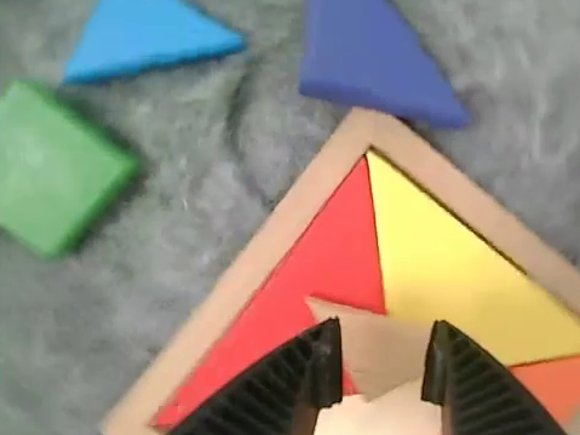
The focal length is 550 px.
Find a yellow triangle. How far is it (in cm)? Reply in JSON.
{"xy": [442, 274], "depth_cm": 16.4}
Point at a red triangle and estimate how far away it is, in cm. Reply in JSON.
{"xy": [332, 263], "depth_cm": 15.9}
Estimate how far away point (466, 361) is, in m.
0.115
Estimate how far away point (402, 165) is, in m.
0.159
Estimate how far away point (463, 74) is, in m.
0.163
